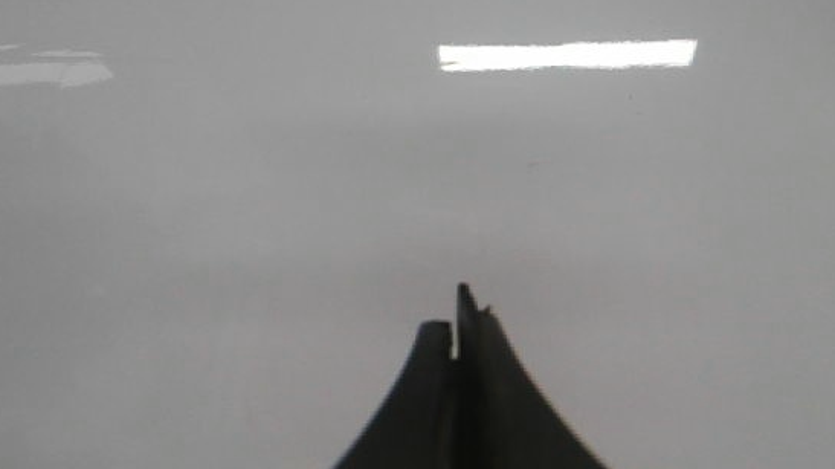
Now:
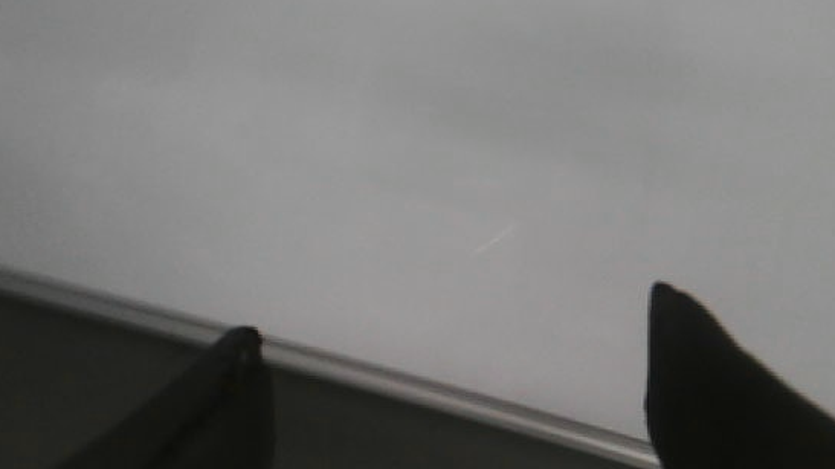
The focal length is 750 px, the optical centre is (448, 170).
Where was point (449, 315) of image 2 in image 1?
out of view
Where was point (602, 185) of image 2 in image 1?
hidden
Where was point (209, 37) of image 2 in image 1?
[41, 326]
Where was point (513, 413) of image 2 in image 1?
out of view
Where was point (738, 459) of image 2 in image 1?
on the gripper
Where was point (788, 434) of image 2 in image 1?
on the gripper
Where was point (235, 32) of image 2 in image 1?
[67, 316]
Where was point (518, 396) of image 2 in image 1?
out of view
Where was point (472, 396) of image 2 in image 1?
out of view
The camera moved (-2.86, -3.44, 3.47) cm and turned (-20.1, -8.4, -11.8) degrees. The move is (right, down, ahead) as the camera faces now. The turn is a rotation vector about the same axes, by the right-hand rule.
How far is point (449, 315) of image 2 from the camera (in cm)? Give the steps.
Match in image 1: out of view, so can't triangulate
Estimated depth ≈ 43.8 cm
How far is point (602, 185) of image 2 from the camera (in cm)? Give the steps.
Match in image 1: hidden, so can't triangulate
Estimated depth ≈ 36.9 cm
